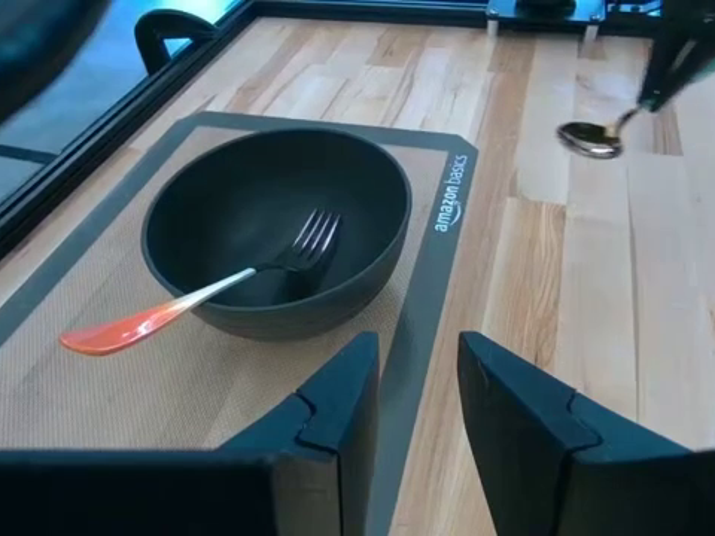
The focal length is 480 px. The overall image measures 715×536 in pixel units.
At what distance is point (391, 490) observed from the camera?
236 millimetres

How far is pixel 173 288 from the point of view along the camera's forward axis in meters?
0.237

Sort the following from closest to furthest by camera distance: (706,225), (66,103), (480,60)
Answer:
(706,225), (480,60), (66,103)

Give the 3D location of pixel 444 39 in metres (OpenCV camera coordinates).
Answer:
(0.101, -0.263, 0.551)

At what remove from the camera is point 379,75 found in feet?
1.676

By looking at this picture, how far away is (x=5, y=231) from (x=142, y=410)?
0.214 meters

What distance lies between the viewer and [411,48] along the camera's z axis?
0.542m

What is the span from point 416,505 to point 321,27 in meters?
0.563

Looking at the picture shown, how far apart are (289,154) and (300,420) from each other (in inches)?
11.05

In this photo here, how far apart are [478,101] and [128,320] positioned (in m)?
0.380

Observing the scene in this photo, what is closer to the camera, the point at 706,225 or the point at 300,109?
the point at 706,225

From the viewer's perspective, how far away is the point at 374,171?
0.302 meters

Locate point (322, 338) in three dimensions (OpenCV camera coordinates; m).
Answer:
(-0.021, 0.044, 0.299)

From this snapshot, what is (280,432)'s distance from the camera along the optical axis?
62mm

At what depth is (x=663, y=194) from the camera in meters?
0.352

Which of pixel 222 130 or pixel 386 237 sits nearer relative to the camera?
pixel 386 237

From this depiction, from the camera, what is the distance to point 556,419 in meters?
0.065

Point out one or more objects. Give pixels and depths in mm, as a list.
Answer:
- fork (288, 255): 318 mm
